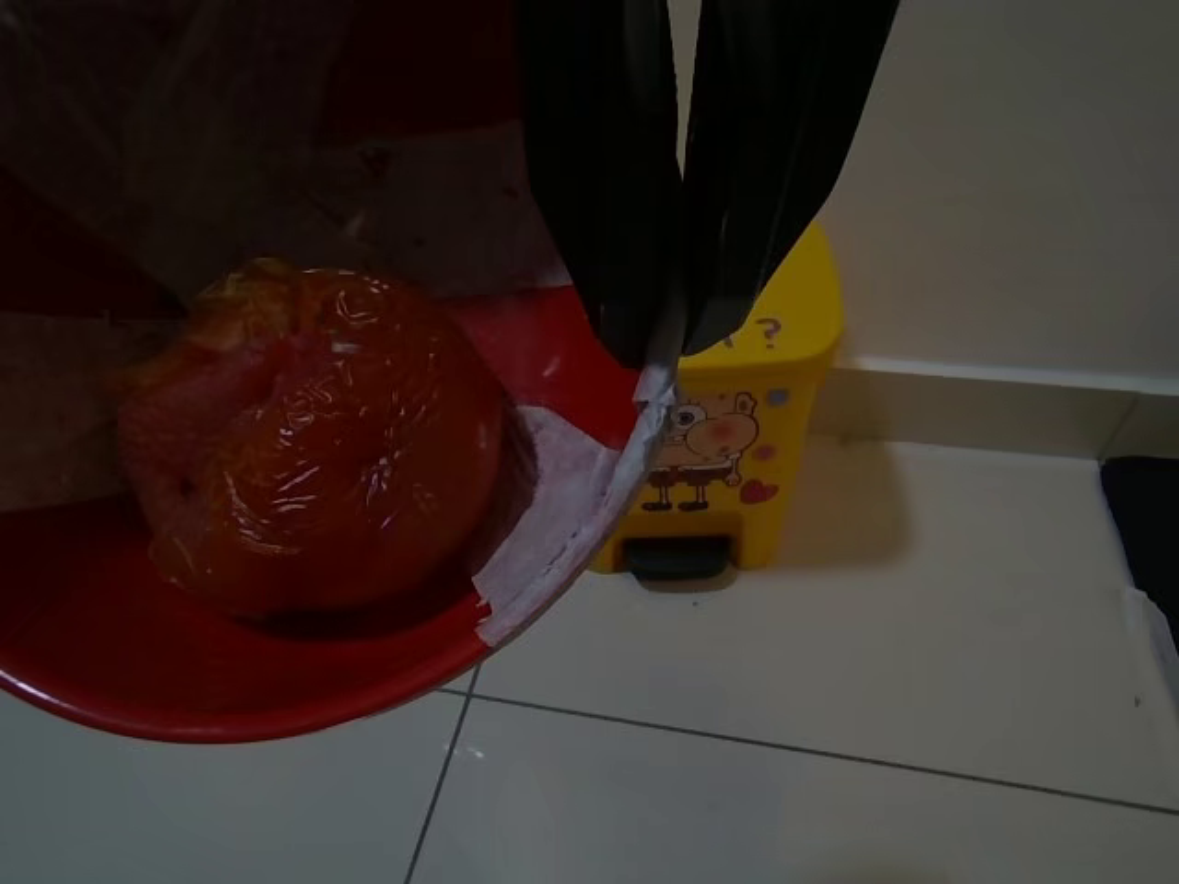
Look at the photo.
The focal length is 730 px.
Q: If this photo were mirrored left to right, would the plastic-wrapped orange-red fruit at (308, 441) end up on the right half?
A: Yes.
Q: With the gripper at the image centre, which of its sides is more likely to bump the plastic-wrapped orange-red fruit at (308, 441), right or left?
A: Left.
